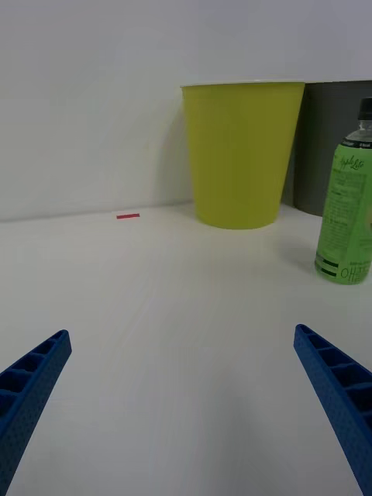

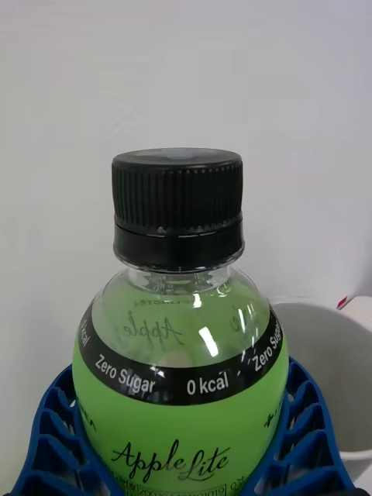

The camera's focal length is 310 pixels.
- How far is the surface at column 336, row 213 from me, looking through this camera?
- 513 mm
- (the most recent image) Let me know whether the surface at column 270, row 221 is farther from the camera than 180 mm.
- Yes
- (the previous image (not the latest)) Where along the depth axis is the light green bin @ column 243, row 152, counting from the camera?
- 464 mm
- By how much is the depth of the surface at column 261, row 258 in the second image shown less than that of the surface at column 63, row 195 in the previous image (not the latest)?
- 164 mm
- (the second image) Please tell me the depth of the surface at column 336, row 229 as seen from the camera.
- 535 mm
